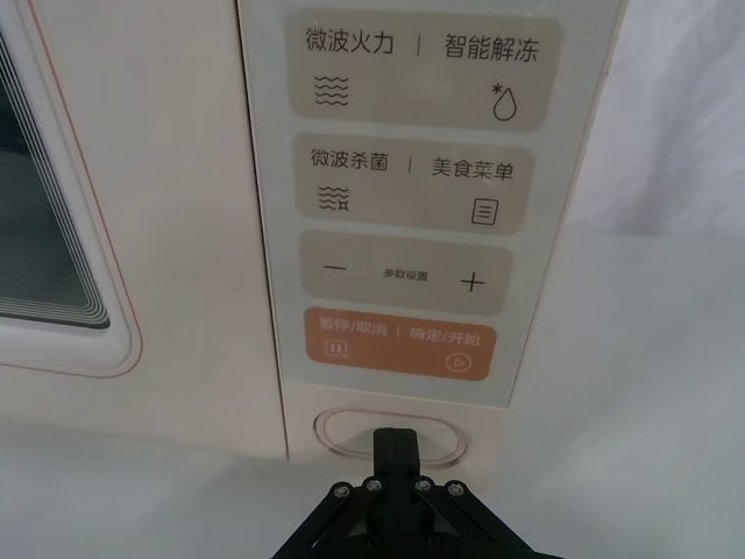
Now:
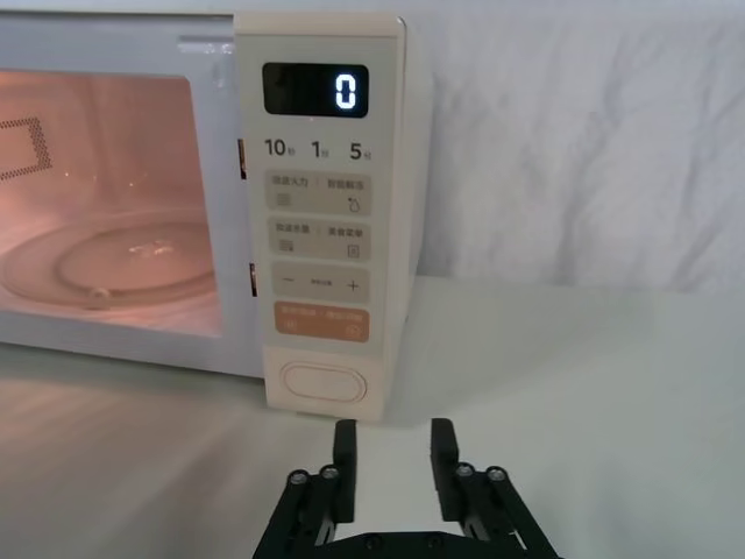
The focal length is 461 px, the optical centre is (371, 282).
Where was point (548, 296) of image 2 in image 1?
[650, 252]
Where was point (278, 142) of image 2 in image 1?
out of view
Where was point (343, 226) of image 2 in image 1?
[470, 156]
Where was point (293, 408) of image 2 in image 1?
[335, 467]
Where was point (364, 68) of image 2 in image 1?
out of view
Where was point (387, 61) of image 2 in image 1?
out of view
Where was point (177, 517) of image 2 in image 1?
out of view
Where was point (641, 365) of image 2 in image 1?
out of view
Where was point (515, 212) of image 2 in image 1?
[595, 136]
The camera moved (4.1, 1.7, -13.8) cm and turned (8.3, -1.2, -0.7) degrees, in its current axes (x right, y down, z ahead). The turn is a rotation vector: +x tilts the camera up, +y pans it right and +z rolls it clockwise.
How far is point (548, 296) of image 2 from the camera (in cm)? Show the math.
Same point in image 1: (650, 252)
Lens distortion: small
Corrected for the turn = (650, 252) rotated by (-8.3, 1.2, 0.7) degrees = (664, 322)
Shift in x = 664 - 548 = 116 px
Pixels from centre = 664 - 371 = 293 px
Depth = (focal length * move right - pixels from centre * move ahead) / shift = (461 * 4.1 - 293 * (-13.8)) / 116 = (1890.1 - (-4043.4)) / 116 = 5933.5 / 116 = 51.2 cm
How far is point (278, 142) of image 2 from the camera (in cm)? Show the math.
Same point in image 1: out of view, so can't triangulate
Depth ~ 23.4 cm
